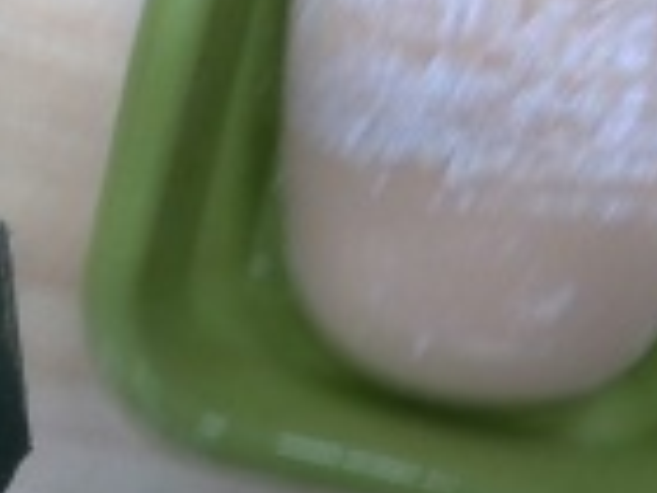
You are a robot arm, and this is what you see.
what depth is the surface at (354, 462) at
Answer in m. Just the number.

0.12

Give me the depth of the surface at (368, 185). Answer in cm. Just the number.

12

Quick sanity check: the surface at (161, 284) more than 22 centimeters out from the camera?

no

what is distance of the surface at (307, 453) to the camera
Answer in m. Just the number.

0.12

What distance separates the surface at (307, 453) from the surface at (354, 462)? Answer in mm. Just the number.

6

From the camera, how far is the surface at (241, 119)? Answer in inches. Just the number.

5

